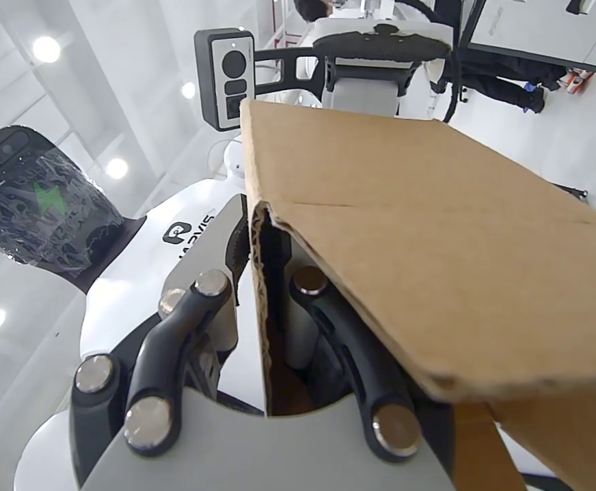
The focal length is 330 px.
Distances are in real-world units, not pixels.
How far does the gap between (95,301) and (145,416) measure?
0.420m

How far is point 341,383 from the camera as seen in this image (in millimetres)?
74

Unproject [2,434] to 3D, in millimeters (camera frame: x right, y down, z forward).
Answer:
(-3275, 2122, 3533)

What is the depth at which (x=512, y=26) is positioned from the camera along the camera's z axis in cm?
73.0

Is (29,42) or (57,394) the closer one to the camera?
(29,42)

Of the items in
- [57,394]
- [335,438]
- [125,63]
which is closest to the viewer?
[335,438]

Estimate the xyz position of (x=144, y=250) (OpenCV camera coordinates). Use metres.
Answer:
(-0.183, 0.008, 0.380)

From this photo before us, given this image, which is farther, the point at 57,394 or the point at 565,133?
the point at 57,394

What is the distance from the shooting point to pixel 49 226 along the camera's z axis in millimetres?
415

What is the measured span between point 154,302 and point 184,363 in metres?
0.310

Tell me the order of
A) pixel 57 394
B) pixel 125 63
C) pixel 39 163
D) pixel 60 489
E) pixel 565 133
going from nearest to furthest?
pixel 60 489, pixel 39 163, pixel 565 133, pixel 125 63, pixel 57 394

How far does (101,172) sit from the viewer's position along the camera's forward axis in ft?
12.212

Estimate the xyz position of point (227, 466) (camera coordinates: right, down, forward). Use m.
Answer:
(-0.012, 0.036, 0.056)

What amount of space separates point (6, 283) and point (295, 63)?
432.3 cm

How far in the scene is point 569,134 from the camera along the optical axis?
206.5cm

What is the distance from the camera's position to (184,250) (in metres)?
0.361

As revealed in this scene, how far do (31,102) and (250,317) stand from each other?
396.9 centimetres

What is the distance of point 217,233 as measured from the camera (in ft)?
0.364

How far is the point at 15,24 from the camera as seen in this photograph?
2561mm

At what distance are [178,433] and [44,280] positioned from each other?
4598 mm

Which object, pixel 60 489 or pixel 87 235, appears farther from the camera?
pixel 87 235

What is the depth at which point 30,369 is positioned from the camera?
3727 mm

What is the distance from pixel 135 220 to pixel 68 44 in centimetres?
391.5
